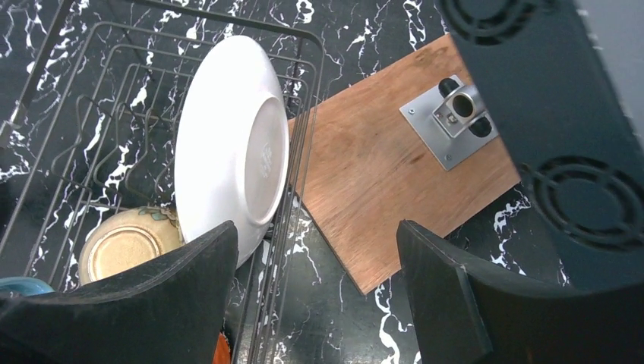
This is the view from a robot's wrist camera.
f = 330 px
In the image, does the plate @ (x=231, y=153) appear up or down from the tan bowl @ (x=137, y=235)? Answer in JSON.
Answer:
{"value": "up"}
If the robot picked up the blue mug @ (x=27, y=286), which horizontal direction would it need to carry it to reach the tan bowl @ (x=137, y=235)? Answer in JSON.
Answer:
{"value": "right"}
Which horizontal direction in the frame leads the blue mug @ (x=27, y=286) to the plate @ (x=231, y=153)? Answer in JSON.
Answer:
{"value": "right"}
Hey, if I nudge the gripper 100 millimetres forward, are the fingertips going to end up past the plate @ (x=231, y=153)? Answer in JSON.
Answer:
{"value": true}
So if the arm pushes the gripper 30 millimetres forward, do the fingertips end up past the tan bowl @ (x=137, y=235) or not? Answer in JSON.
Answer:
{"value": false}
fingertips short of the blue mug @ (x=27, y=286) after moving the gripper 20 millimetres forward? Answer in JSON.
Answer:
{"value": true}
